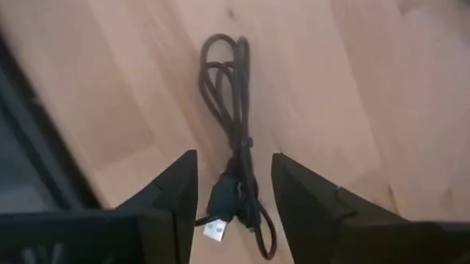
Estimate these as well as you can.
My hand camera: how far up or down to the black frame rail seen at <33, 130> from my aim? Up by 0.002m
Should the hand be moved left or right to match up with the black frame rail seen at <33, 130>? Left
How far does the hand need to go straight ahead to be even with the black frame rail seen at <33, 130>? ~0.032m
